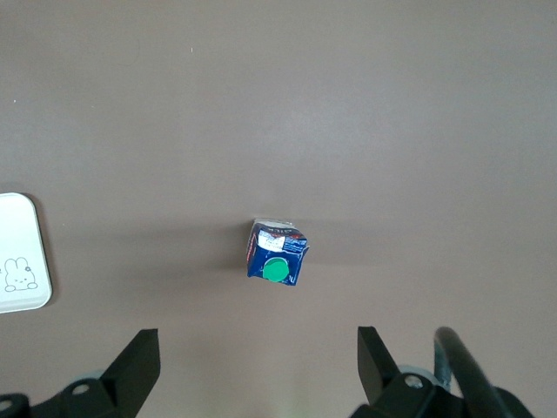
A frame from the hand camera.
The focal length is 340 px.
What is the distance that the fingertips are from the milk at column 276, row 253? Give it in cm. Roughly is fine. -> 28 cm
